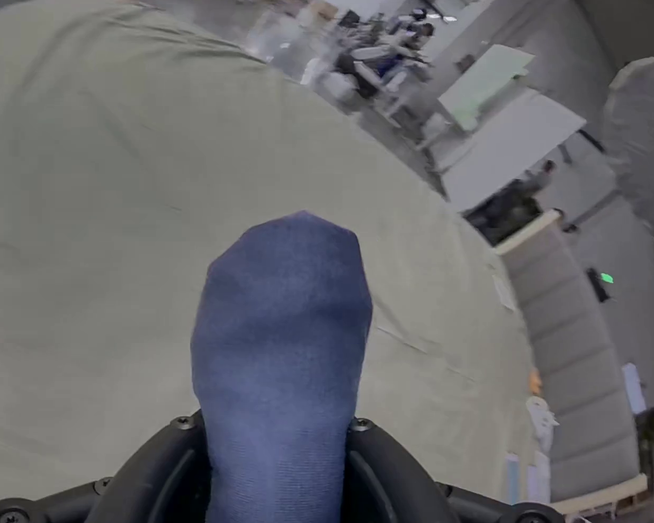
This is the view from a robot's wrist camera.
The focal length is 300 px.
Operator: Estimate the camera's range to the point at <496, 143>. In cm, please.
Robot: 298.0
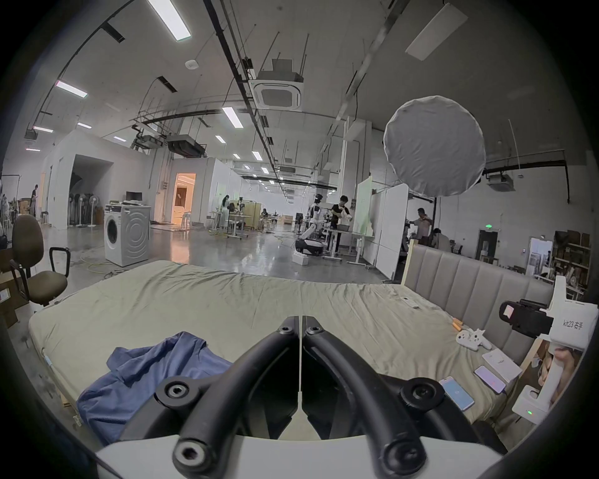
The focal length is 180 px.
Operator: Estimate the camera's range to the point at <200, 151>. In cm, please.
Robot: 597.9
